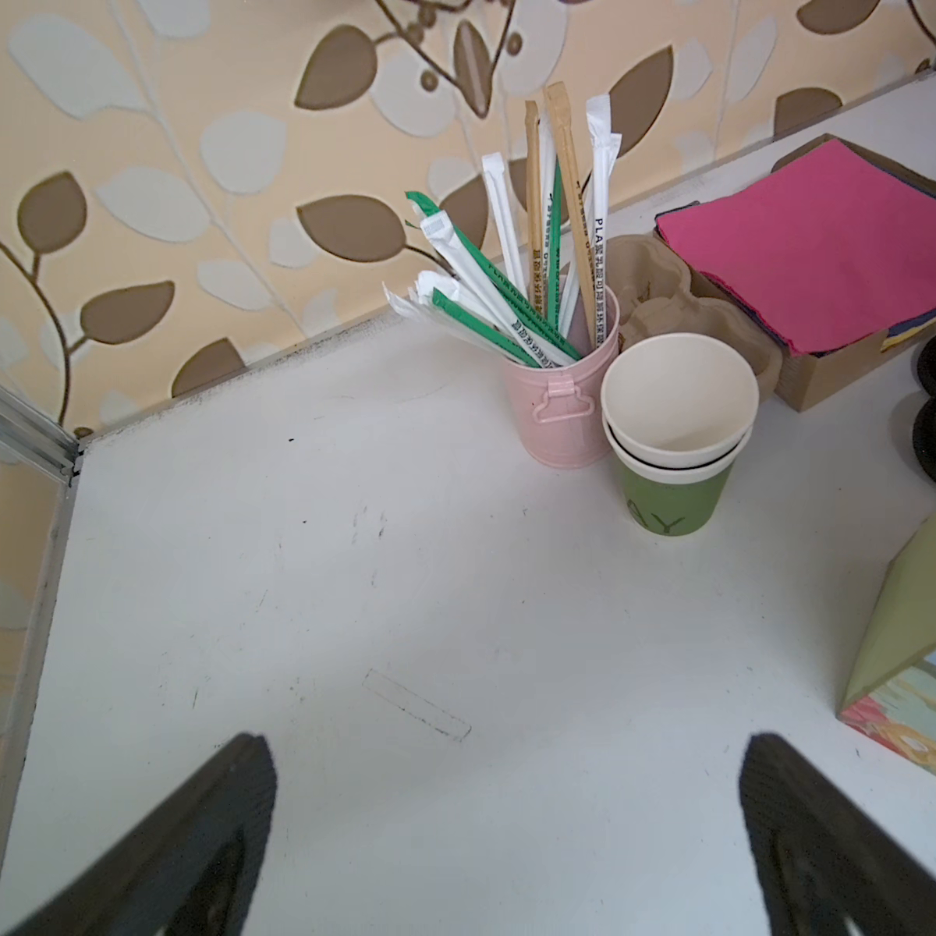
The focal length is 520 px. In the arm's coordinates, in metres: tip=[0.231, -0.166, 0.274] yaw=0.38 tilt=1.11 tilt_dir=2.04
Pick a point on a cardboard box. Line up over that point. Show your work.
Cardboard box: at (815, 378)
Spot straight below the gripper: (586, 847)
Offset right in the image ≈ 0.201 m
Offset up in the image ≈ 0.269 m
Image right, in the arm's axes = (cos(yaw), sin(yaw)) = (cos(0.38), sin(0.38)) = (0.929, 0.371)
Image up, in the arm's axes = (-sin(yaw), cos(yaw)) = (-0.371, 0.929)
Move = offset right * image right + offset up * image up = 0.201 * (0.929, 0.371) + 0.269 * (-0.371, 0.929) = (0.087, 0.324) m
Target = tip + move = (0.231, -0.166) + (0.087, 0.324) = (0.318, 0.158) m
Length of the move = sqrt(0.087^2 + 0.324^2) = 0.335 m
Already lined up (within 0.02 m)? 0.335 >= 0.02, so no
